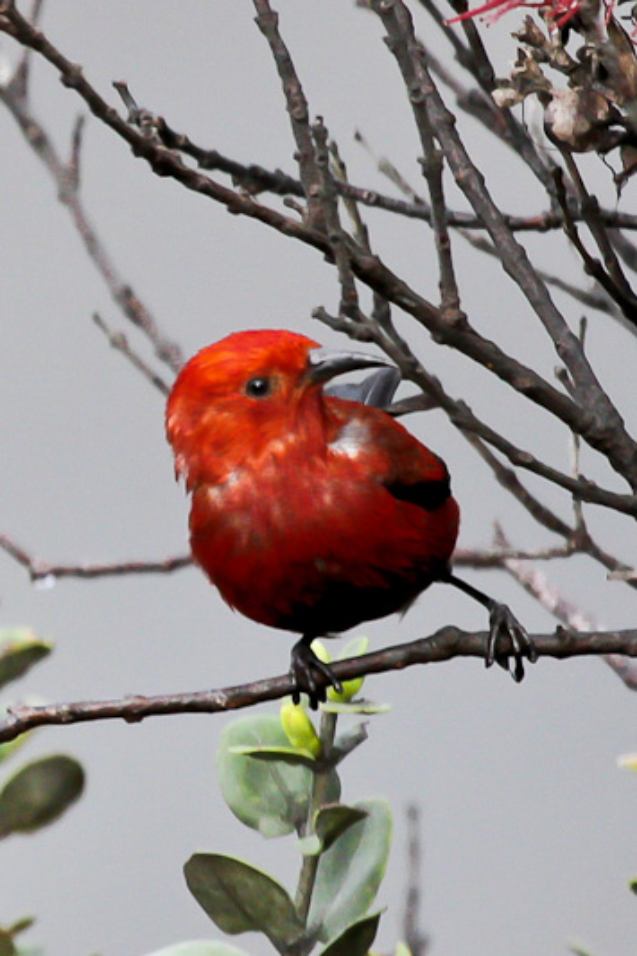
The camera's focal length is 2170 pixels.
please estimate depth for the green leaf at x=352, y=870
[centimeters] Around 41.3 centimeters.
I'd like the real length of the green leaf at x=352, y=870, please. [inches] Around 1.1 inches.
